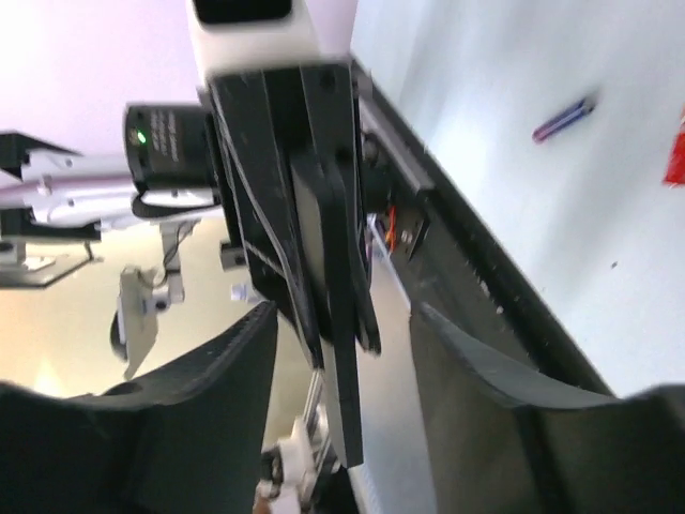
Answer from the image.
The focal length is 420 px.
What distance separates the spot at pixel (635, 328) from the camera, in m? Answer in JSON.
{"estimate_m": 0.24}
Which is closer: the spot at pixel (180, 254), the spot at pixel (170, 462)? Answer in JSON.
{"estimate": "spot at pixel (170, 462)"}
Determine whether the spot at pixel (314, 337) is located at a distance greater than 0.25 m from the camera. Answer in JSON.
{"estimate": false}
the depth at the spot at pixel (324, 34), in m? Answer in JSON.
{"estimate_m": 0.67}
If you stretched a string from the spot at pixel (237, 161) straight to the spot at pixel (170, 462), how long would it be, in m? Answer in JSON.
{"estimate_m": 0.13}
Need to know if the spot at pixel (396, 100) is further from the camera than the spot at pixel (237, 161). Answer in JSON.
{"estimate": true}
